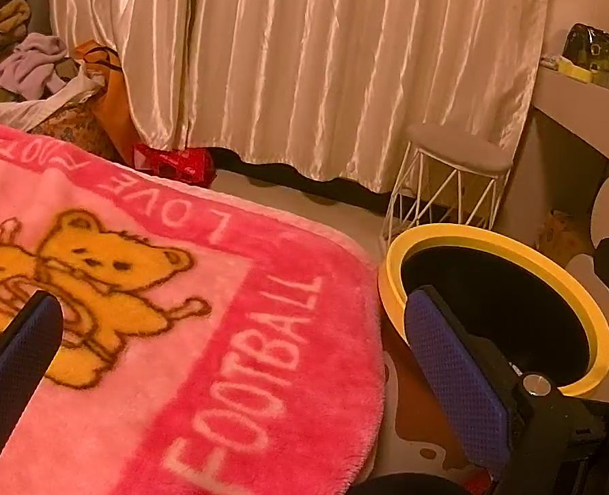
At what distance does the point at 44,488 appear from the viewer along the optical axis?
0.540 feet

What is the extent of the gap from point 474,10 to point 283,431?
1.436 meters

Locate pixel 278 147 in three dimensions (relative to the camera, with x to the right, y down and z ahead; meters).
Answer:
(-0.093, -0.375, 1.558)

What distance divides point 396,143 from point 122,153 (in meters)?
1.034

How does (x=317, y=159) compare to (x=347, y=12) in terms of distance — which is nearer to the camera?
(x=347, y=12)

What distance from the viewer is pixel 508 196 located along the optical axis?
1.470 metres

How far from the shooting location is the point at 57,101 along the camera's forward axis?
1179mm

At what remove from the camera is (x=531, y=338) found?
17.99 inches

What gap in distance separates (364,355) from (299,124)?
126.6cm

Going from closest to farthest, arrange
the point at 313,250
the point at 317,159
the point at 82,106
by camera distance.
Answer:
1. the point at 313,250
2. the point at 82,106
3. the point at 317,159

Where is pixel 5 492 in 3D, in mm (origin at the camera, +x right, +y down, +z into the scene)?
(-145, 139, 152)

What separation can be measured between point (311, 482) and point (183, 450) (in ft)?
0.250

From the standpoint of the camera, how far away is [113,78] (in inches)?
51.35

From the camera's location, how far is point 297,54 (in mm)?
1367

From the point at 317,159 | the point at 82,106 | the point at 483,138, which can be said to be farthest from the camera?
the point at 317,159

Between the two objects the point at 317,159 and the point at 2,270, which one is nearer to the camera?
the point at 2,270

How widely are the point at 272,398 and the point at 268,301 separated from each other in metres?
0.102

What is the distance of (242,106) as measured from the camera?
4.885 ft

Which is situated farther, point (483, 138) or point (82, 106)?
point (483, 138)

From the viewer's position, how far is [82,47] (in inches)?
55.66

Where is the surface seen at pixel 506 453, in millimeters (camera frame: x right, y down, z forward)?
(39, 39, 65)

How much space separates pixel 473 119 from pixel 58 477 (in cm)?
151.3

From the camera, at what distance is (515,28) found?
1.155 meters
